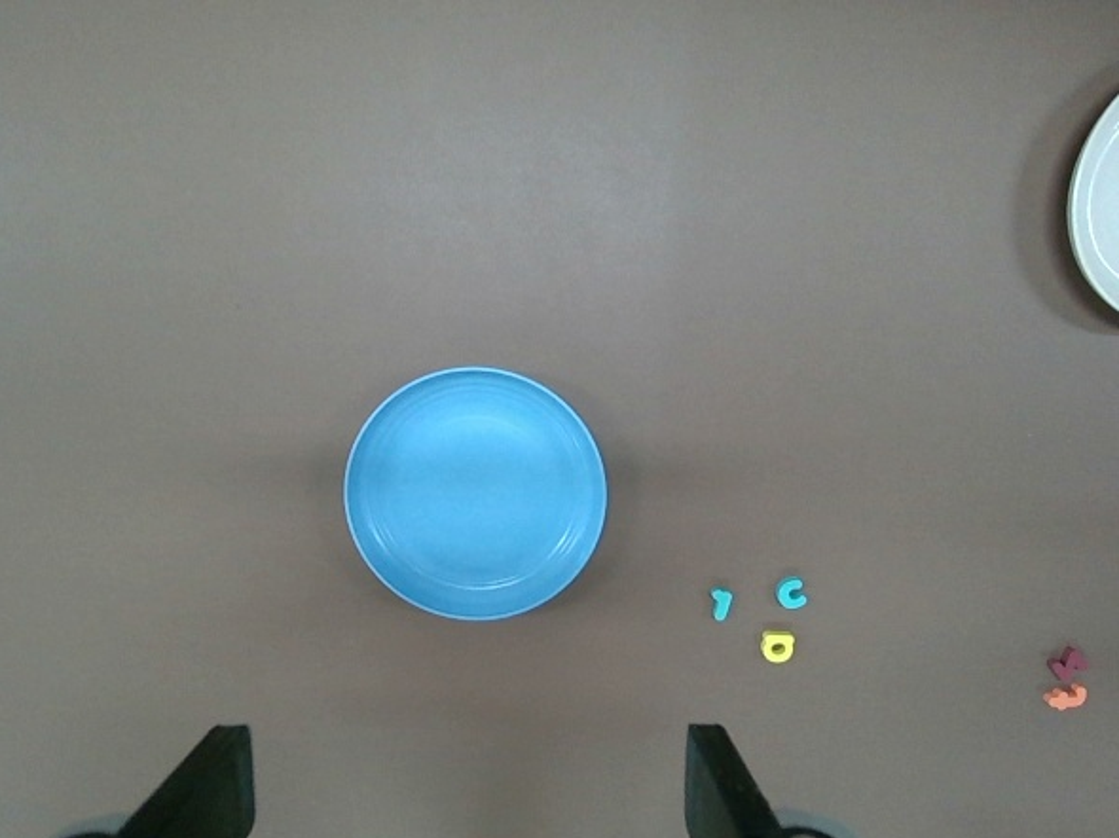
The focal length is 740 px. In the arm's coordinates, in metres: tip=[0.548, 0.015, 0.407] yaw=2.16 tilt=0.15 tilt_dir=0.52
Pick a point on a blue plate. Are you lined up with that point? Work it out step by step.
Blue plate: at (476, 473)
Going straight down, the gripper lands at: (509, 417)
Offset right in the image ≈ -0.027 m
Offset up in the image ≈ -0.044 m
Image right, in the arm's axes = (cos(yaw), sin(yaw)) = (cos(2.16), sin(2.16)) = (-0.556, 0.831)
Image up, in the arm's axes = (-sin(yaw), cos(yaw)) = (-0.831, -0.556)
Move = offset right * image right + offset up * image up = -0.027 * (-0.556, 0.831) + (-0.044) * (-0.831, -0.556) = (0.052, 0.002) m
Target = tip + move = (0.548, 0.015) + (0.052, 0.002) = (0.600, 0.017) m
Distance to move = sqrt(0.052^2 + 0.002^2) = 0.052 m
Lined up (within 0.02 m)? 0.052 >= 0.02, so no
